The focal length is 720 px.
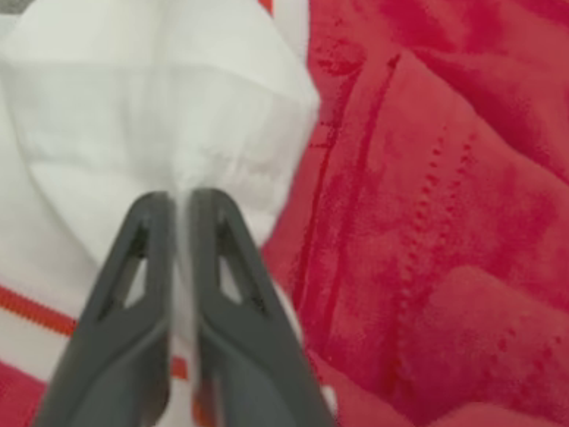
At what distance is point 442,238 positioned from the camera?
0.451ft

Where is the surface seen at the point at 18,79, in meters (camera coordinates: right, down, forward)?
(-0.051, -0.026, 0.133)

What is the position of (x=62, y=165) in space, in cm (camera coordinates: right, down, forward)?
(-3.9, -0.8, 12.4)

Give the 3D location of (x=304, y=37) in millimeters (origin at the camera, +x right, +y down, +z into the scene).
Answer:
(4, -40, 163)

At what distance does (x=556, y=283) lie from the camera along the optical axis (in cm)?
13.3

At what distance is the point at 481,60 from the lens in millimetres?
167

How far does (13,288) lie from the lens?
0.124 m

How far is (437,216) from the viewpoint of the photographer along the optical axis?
0.138 meters

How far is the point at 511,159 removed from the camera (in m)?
0.141

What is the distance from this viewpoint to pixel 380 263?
0.136 meters

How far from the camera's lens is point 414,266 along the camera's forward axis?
136 millimetres

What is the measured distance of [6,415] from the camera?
11.7 centimetres
